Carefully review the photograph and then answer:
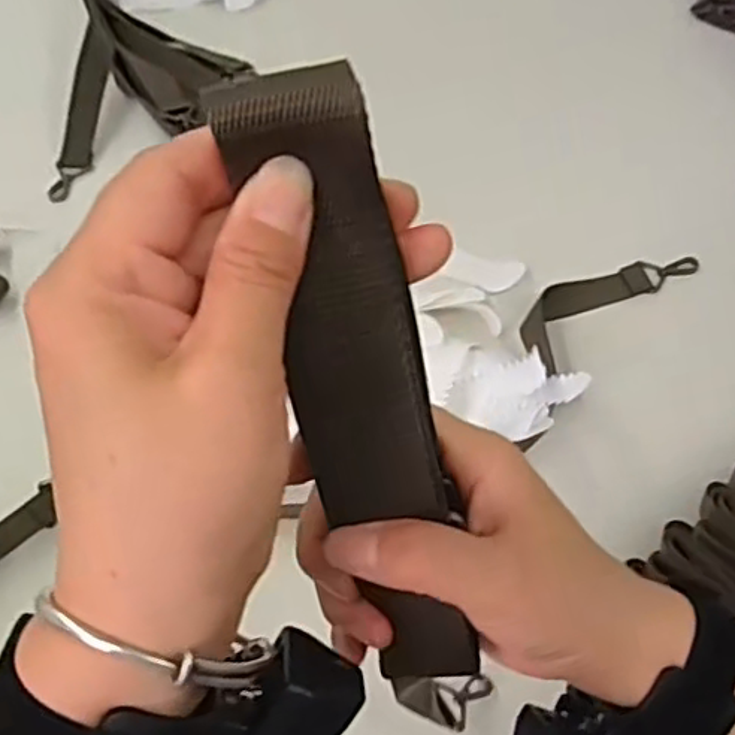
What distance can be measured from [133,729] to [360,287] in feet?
0.425

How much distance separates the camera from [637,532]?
70.6 centimetres

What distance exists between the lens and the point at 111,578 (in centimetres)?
20.3

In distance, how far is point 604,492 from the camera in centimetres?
73.2

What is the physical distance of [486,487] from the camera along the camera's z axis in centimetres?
27.3

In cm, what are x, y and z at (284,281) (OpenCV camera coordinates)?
(-1.9, -1.9, 22.0)

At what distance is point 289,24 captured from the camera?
1252 millimetres

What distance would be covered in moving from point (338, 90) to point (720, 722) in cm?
24.2

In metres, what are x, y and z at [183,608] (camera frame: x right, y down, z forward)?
(-0.044, 0.059, 0.206)

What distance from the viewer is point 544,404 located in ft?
2.371

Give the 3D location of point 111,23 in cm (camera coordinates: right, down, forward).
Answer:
(-30.9, -41.2, 120.6)

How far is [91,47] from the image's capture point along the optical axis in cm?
116.1

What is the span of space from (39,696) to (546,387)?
587 mm

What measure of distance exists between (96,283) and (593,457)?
60.9 cm

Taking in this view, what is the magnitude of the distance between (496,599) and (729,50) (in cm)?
106.5

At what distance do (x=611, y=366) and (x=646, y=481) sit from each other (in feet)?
0.388

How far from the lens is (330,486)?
25.9 cm

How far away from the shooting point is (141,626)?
0.204 m
